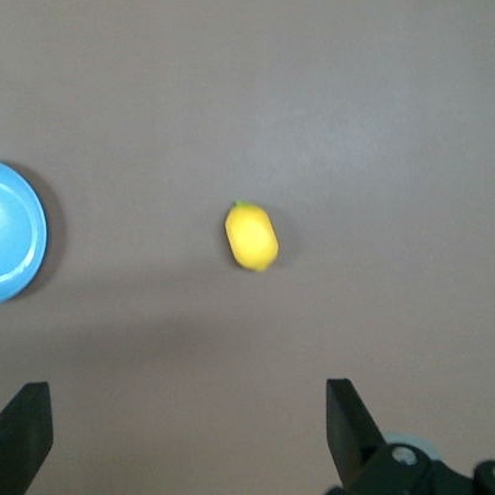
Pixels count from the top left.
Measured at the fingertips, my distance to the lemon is 41 cm.
